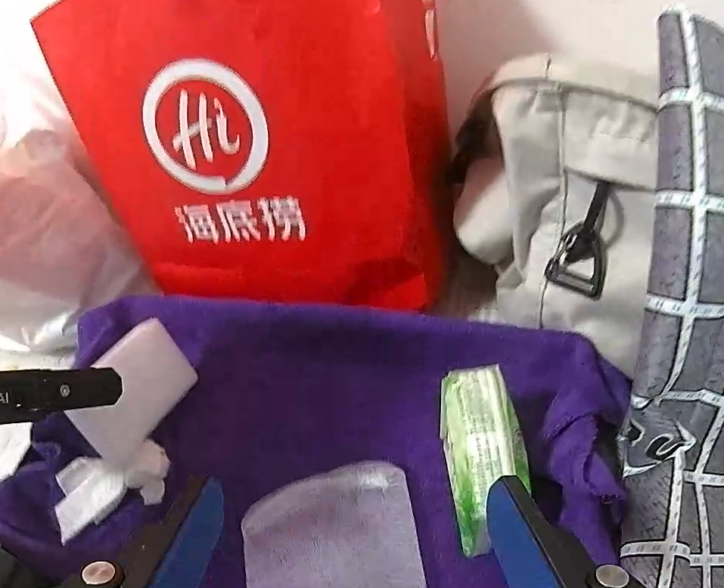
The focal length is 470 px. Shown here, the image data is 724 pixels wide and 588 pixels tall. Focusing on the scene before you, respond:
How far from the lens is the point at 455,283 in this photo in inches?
13.42

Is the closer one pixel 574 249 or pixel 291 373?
pixel 574 249

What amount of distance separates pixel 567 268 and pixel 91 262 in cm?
34.9

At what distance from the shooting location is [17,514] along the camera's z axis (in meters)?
0.206

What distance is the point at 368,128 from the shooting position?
0.739ft

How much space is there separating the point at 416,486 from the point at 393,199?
0.498 feet

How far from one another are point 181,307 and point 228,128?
14.1 cm

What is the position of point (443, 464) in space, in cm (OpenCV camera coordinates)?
(4.3, 8.8, 22.8)

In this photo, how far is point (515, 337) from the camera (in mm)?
251

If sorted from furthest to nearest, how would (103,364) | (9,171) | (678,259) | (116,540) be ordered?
(9,171) → (103,364) → (116,540) → (678,259)

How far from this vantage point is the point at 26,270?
29.6 centimetres

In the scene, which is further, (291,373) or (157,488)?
(291,373)

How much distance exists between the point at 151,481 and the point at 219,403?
70 millimetres

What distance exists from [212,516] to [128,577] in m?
0.031

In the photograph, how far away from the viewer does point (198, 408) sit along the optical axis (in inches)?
11.08

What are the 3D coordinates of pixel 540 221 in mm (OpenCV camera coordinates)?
(98, -42, 244)

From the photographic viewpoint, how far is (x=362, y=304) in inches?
11.83

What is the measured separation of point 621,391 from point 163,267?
0.328m

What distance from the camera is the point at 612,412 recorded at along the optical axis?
203 millimetres

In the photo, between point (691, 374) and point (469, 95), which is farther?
point (469, 95)

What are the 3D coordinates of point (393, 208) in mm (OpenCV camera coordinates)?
(17, -47, 254)

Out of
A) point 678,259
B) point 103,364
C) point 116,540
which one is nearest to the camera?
point 678,259

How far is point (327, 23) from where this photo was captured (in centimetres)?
19.3
